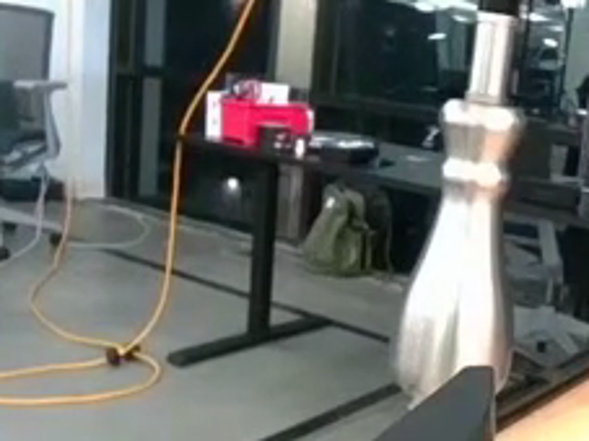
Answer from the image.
[request] Find the depth of the point at x=312, y=268. (in meters) Round it. Use a full sentence.
[reply] From the viewpoint of this photo, the point at x=312, y=268 is 4.0 metres away.
[request] need distance the point at x=382, y=185 to the point at x=128, y=190
(in meters) Round it. Use a full sentence.
[reply] The distance of the point at x=382, y=185 from the point at x=128, y=190 is about 2.7 metres.
[request] Depth estimate for the point at x=406, y=247, please. (in meters) Round it. Use a full sentence.
[reply] The distance from the camera to the point at x=406, y=247 is 3.8 metres.
